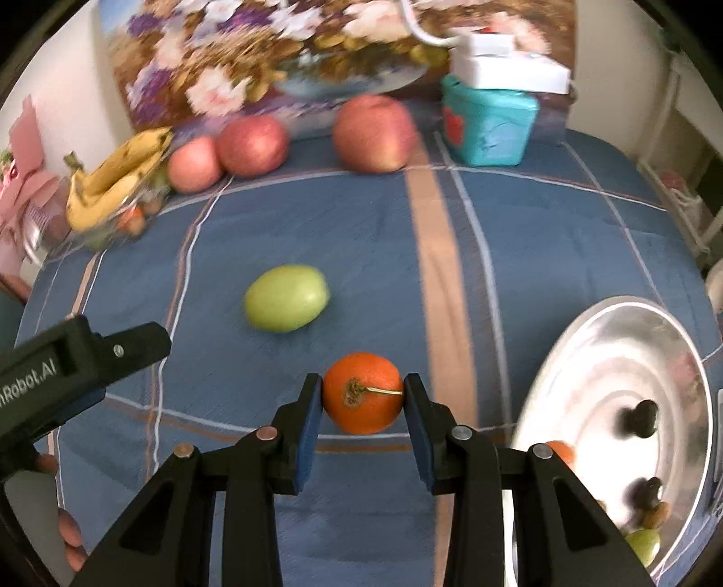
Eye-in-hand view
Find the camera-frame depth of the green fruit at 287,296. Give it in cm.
15.0
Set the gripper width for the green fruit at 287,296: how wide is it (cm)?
5.1
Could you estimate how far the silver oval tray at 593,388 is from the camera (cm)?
13.1
